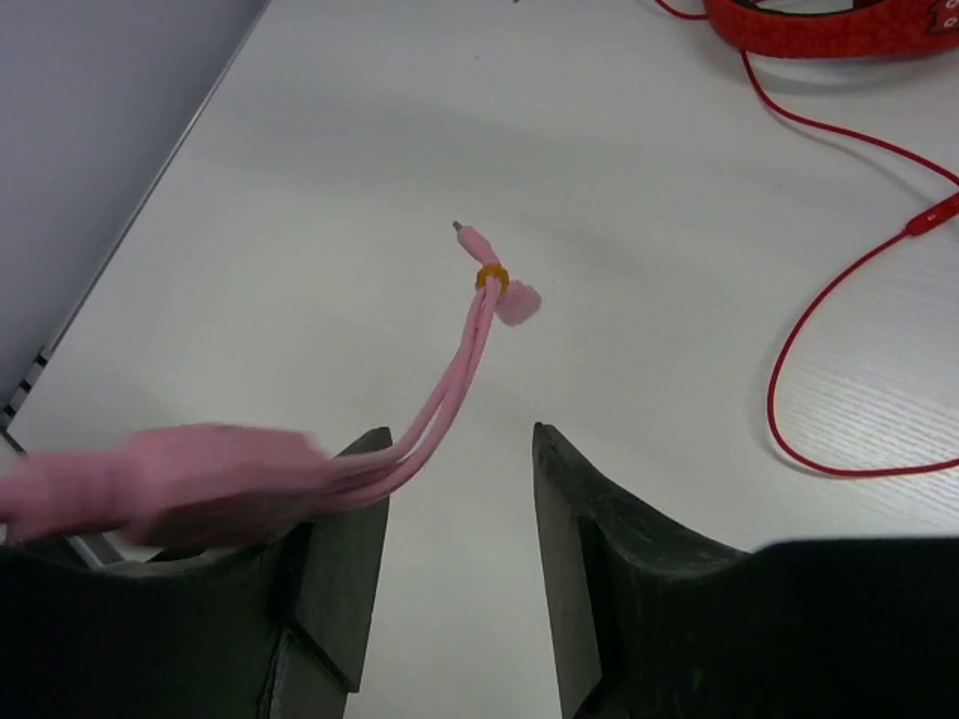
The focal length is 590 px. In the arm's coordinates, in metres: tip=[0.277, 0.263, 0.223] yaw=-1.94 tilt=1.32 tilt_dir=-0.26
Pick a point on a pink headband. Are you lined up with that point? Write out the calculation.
Pink headband: pixel (195, 486)
Spot straight below the gripper: (622, 539)
Offset right in the image ≈ -0.013 m
Offset up in the image ≈ -0.023 m (measured parallel to the ground, though from here the point appears above the landing spot)
Image right, in the arm's axes = (cos(yaw), sin(yaw)) = (cos(-1.94), sin(-1.94)) = (-0.361, -0.933)
Image up, in the arm's axes = (-sin(yaw), cos(yaw)) = (0.933, -0.361)
Move = offset right · image right + offset up · image up = -0.013 · (-0.361, -0.933) + (-0.023) · (0.933, -0.361) = (-0.017, 0.020) m
New position = tip + move = (0.277, 0.263) + (-0.017, 0.020) = (0.260, 0.283) m
Length of the move = √((-0.017)² + 0.020²) = 0.026 m
Lined up (within 0.02 m)? 0.026 ≥ 0.02, so no
